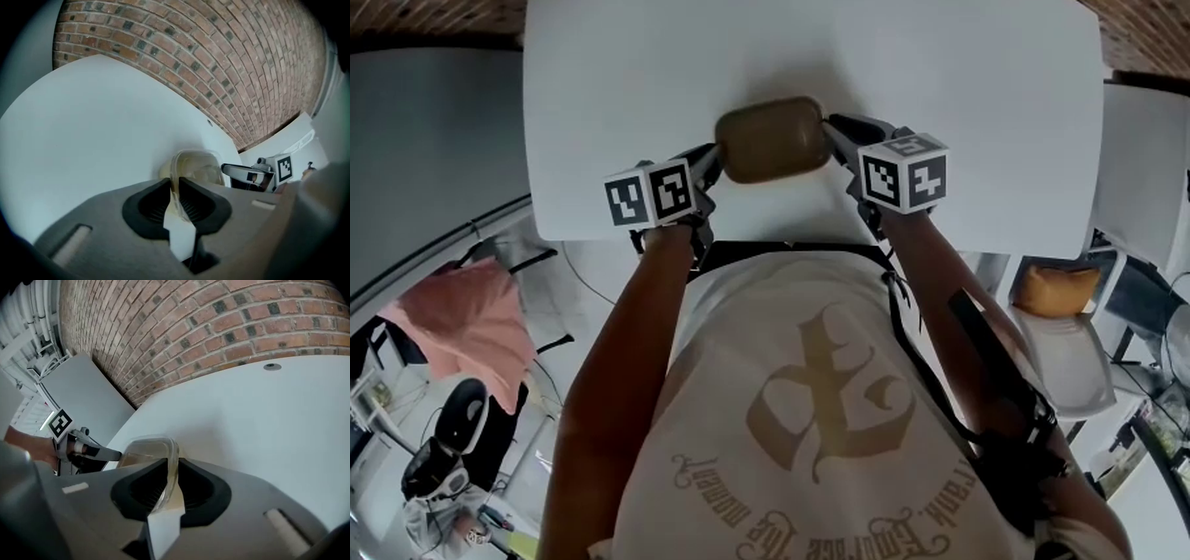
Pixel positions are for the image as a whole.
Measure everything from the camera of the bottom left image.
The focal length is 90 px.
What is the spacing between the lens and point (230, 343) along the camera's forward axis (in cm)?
24.1

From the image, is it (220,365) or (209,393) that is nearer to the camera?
(209,393)

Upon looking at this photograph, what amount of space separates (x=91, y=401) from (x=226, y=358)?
39.32 inches

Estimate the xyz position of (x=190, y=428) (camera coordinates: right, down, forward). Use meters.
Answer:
(0.039, 0.021, 0.225)

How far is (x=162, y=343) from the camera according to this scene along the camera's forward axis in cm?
35.2

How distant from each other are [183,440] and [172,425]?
0.07 metres

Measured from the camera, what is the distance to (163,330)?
0.984 feet

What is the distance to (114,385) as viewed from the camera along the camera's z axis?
863 mm

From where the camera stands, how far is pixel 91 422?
0.62 meters

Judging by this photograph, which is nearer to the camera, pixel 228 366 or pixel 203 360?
pixel 228 366

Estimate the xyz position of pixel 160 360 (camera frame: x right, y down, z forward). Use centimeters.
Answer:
(-7.5, -32.2, 43.2)

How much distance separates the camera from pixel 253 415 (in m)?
0.14

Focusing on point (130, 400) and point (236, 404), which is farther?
point (130, 400)

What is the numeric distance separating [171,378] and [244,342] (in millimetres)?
397

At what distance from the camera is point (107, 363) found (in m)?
0.63

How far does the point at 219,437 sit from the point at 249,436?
0.05 m

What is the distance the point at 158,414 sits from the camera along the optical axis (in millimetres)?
384
